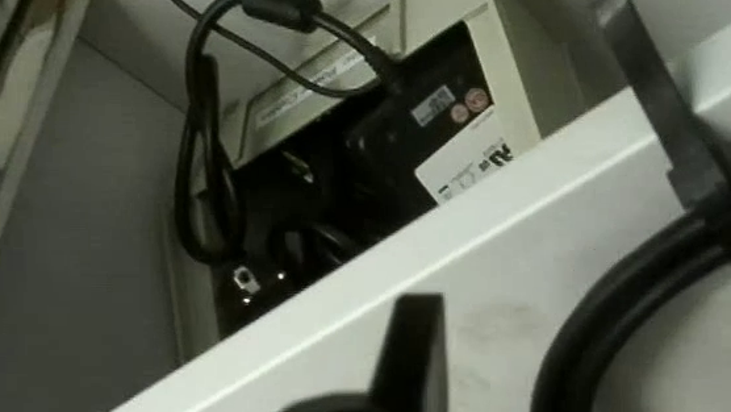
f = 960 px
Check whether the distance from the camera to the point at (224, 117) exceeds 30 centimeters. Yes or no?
yes
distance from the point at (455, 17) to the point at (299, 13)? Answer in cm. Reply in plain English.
~7.9 centimeters
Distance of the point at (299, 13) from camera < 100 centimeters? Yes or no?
yes
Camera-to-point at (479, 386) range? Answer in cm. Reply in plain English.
The point at (479, 386) sits about 21.3 centimeters away.
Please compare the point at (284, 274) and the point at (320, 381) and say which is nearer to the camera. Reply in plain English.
The point at (320, 381) is closest.
